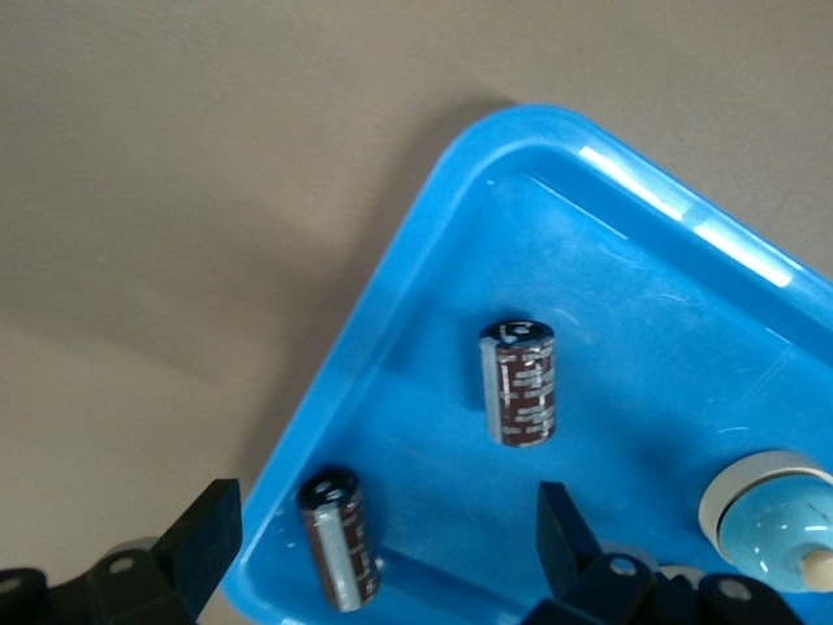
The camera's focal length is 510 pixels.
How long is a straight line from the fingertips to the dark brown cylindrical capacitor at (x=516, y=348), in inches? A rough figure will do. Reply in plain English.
Around 3 in to the dark brown cylindrical capacitor at (x=516, y=348).
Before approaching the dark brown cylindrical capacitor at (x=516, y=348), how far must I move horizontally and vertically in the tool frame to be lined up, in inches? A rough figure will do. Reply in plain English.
To line the gripper up with the dark brown cylindrical capacitor at (x=516, y=348) in its own frame, it should move 2 in right and 2 in up.
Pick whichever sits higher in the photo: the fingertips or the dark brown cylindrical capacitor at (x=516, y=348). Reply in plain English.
The dark brown cylindrical capacitor at (x=516, y=348) is higher in the photo.
